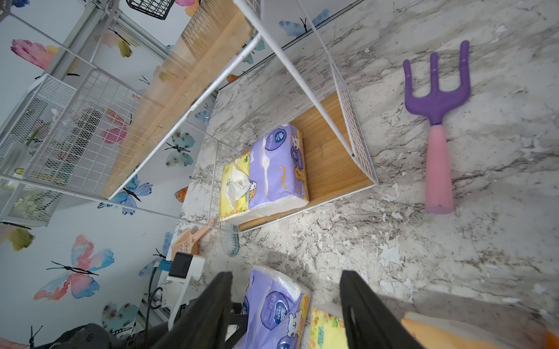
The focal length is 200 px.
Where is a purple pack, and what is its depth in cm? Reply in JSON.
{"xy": [278, 193], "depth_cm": 30.3}
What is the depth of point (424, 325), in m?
0.18
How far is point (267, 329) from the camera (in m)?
0.27
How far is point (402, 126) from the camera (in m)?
0.29
